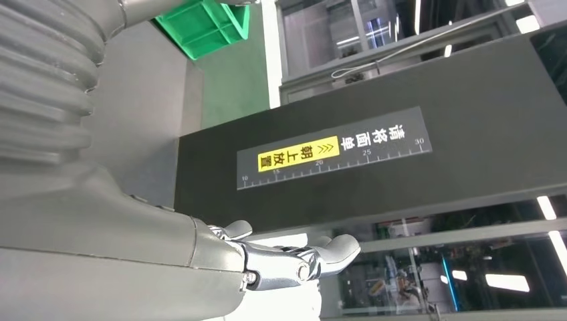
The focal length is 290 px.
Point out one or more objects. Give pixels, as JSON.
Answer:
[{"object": "tall black scanner post", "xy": [374, 133]}, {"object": "yellow Chinese label", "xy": [297, 156]}]

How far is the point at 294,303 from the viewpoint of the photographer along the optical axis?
0.505 m

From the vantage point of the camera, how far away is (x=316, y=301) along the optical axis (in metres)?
0.560

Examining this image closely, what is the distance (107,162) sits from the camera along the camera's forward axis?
29.1 cm
